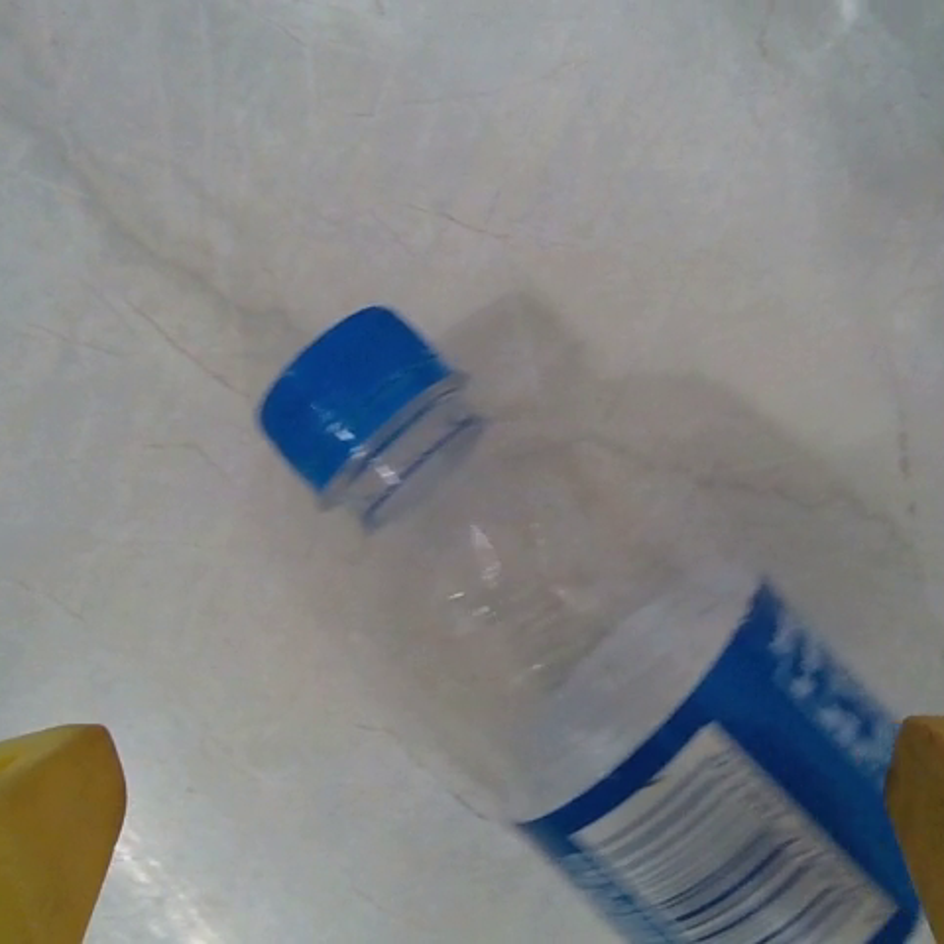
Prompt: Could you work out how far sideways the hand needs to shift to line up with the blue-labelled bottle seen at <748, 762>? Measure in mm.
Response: 33 mm to the right.

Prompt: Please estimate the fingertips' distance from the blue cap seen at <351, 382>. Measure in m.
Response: ~0.059 m.

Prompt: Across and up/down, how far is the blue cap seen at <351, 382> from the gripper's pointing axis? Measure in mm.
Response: 23 mm to the left, 33 mm up.

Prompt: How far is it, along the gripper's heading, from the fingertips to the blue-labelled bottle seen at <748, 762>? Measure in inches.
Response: ~0.4 in.

